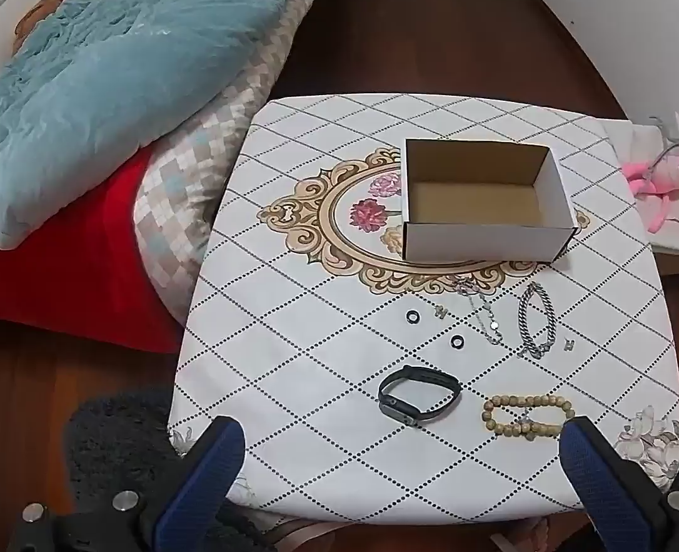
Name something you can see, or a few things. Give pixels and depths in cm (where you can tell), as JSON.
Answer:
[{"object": "thin silver chain", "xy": [481, 311]}, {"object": "silver chain bracelet", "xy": [539, 320]}, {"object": "diamond-patterned cloth", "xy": [303, 358], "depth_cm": 38.1}, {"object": "blue quilt", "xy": [103, 64]}, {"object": "black wristband", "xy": [420, 397], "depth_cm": 34.8}, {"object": "wooden bead bracelet", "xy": [528, 414]}]

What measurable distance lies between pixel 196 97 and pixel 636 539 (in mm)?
648

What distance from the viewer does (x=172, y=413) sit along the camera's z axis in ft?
1.211

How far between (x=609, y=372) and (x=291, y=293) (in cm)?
35.8

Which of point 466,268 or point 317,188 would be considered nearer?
point 466,268

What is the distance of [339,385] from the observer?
364 millimetres

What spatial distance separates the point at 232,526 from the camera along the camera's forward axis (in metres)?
0.285

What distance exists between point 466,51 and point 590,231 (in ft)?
4.341

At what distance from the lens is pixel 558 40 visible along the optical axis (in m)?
1.408

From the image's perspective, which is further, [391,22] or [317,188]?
[391,22]

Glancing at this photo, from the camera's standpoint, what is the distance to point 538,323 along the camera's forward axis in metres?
0.364

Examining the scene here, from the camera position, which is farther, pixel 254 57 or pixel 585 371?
pixel 254 57

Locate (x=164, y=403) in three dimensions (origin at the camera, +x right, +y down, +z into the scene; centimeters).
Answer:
(-20.1, 13.5, 38.1)

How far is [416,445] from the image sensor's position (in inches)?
12.87

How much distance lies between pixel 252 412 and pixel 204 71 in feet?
1.619

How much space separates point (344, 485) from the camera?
0.318 metres

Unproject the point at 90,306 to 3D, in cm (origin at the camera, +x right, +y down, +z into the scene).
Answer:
(-44.2, 4.2, 57.1)

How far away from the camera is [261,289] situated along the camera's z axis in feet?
1.387
